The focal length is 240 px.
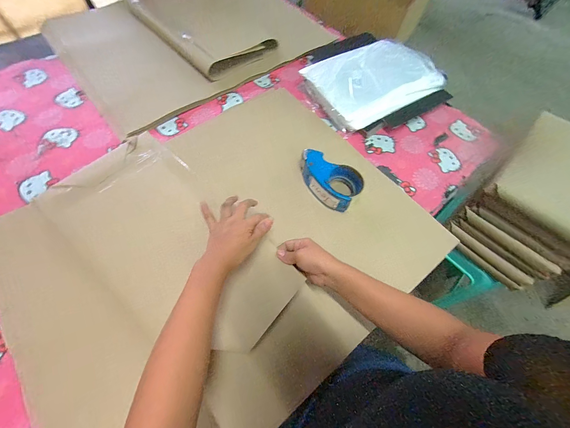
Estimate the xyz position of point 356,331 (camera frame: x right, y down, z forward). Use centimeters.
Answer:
(12.2, 20.2, 41.2)

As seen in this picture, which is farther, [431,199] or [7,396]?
[431,199]

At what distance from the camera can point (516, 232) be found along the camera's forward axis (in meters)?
0.623

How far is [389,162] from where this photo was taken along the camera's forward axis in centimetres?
61.5

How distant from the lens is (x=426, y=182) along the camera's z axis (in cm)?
58.8

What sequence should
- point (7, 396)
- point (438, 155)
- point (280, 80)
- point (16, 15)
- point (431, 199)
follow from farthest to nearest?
point (16, 15)
point (280, 80)
point (438, 155)
point (431, 199)
point (7, 396)

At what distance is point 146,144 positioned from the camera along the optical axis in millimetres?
539

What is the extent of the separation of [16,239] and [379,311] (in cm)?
65.1

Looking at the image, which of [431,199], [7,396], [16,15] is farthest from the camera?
[16,15]

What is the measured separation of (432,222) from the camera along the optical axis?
541 millimetres

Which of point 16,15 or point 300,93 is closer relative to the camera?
point 300,93

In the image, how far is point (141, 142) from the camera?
53.9 centimetres

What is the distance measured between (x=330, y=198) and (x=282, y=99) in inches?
14.46

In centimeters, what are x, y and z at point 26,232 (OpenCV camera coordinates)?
(-48.3, 3.5, 44.8)

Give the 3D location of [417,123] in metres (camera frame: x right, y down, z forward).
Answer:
(0.376, -0.256, 0.682)

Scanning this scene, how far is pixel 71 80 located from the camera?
0.688 m

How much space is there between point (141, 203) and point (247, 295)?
299mm

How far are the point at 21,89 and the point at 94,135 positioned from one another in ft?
0.961

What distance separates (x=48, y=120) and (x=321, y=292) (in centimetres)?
80.9

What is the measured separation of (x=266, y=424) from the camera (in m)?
0.358

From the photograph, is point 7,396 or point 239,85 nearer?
point 7,396

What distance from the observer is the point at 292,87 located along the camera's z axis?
2.337 feet

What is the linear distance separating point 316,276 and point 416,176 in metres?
0.391
